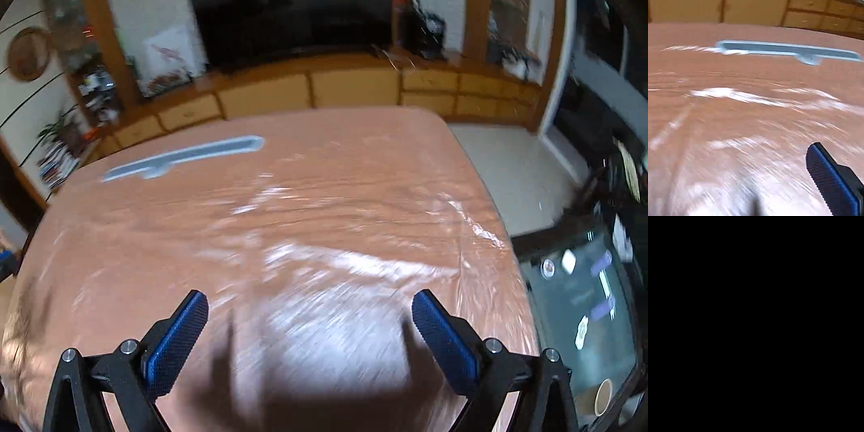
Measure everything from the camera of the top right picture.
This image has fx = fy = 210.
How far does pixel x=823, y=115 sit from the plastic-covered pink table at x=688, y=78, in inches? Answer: 6.5 inches
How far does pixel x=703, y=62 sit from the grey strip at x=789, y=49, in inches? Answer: 5.4 inches
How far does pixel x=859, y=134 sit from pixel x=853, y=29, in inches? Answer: 93.3 inches
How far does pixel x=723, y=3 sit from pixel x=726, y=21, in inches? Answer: 6.4 inches
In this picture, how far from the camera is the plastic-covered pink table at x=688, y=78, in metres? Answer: 0.225 metres
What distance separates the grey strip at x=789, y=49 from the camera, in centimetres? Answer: 30.9 centimetres
